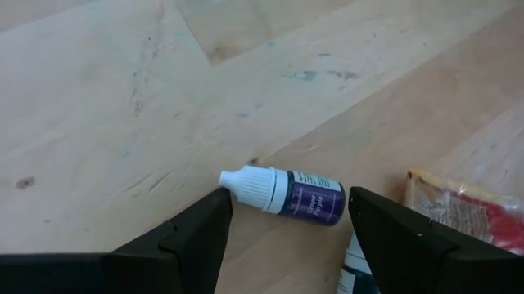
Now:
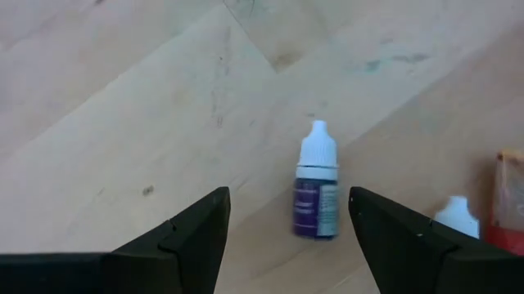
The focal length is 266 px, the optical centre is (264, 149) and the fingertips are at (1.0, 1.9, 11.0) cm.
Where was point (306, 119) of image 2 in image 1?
[237, 120]
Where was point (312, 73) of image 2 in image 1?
[249, 72]
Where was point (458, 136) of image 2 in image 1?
[377, 153]
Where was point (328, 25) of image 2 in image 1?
[271, 27]
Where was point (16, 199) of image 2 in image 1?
out of view
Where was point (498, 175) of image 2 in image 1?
[407, 190]
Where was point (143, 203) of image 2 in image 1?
[17, 198]
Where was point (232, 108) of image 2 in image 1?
[155, 95]
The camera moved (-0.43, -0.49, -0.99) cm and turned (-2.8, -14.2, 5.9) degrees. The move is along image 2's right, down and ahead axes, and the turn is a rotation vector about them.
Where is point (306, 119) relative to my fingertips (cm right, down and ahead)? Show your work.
Match in image 1: (237, 120)
Lens distortion: small
Without the rotation = (237, 120) rotated by (2.8, 14.2, -5.9) degrees = (300, 106)
Disparity in y = 106 - 119 = -13 px
Pixels from centre = 106 - 149 = -43 px
Depth = (focal length × move down - pixels from centre × move ahead) / disparity = (266 × (-0.49) - (-43) × (-0.99)) / (-13) = (-130.34 - 42.57) / (-13) = -172.91 / (-13) = 13.3 cm
Right of the camera = (x - centre x) × depth / focal length = (306 - 264) × 13.3 / 266 = 2.1 cm
Down from the camera = (y - centre y) × depth / focal length = (119 - 149) × 13.3 / 266 = -1.5 cm
Offset = (right, down, depth) - fingertips = (2.1, -1.5, 13.3) - (1.0, 1.9, 11.0) = (1.1, -3.4, 2.3) cm
Between the fingers? no
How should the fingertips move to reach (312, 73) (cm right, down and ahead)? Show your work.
Match in image 1: (249, 72)
Lens distortion: small
Without the rotation = (249, 72) rotated by (2.8, 14.2, -5.9) degrees = (307, 55)
Disparity in y = 55 - 73 = -18 px
Pixels from centre = 55 - 149 = -94 px
Depth = (focal length × move down - pixels from centre × move ahead) / disparity = (266 × (-0.49) - (-94) × (-0.99)) / (-18) = (-130.34 - 93.06) / (-18) = -223.4 / (-18) = 12.4 cm
Right of the camera = (x - centre x) × depth / focal length = (312 - 264) × 12.4 / 266 = 2.2 cm
Down from the camera = (y - centre y) × depth / focal length = (73 - 149) × 12.4 / 266 = -3.5 cm
Offset = (right, down, depth) - fingertips = (2.2, -3.5, 12.4) - (1.0, 1.9, 11.0) = (1.2, -5.4, 1.4) cm
Between the fingers? no
